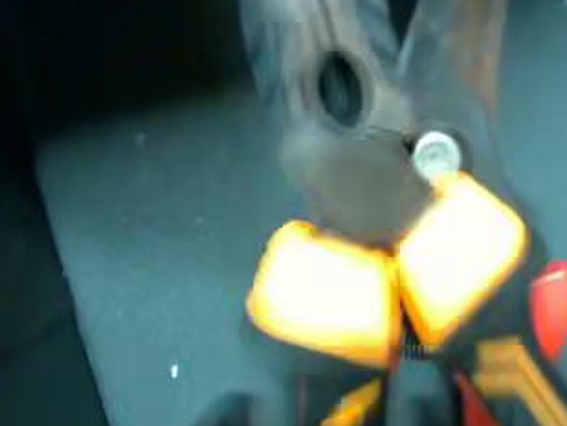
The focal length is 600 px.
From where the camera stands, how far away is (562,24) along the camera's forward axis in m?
0.114

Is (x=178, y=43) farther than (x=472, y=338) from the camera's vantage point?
Yes

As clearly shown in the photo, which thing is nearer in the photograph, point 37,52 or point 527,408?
point 527,408

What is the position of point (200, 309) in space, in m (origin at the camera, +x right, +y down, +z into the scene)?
(-0.018, 0.021, 0.133)

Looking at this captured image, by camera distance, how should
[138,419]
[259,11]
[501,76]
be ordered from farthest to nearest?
[138,419], [501,76], [259,11]

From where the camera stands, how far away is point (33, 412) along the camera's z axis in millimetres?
117

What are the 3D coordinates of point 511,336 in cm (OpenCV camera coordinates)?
(3.9, 2.1, 9.8)

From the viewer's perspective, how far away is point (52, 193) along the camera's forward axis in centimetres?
13.3

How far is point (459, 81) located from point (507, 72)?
0.018 meters

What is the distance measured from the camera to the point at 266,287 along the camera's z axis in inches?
3.70

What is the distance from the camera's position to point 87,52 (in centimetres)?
12.8

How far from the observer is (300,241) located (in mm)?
92

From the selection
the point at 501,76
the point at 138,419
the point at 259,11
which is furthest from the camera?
the point at 138,419

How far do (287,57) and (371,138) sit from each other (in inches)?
0.70

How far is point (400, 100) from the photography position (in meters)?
0.092

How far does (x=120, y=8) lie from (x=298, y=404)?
0.093 m

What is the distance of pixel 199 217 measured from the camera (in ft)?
0.426

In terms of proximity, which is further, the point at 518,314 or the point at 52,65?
the point at 52,65

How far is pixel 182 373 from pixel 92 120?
0.058 metres

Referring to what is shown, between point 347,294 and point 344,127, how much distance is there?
0.084 feet

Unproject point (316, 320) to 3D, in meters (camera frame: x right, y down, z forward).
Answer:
(0.005, 0.016, 0.092)

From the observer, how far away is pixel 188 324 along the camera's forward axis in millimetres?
133

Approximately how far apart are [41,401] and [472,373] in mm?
82
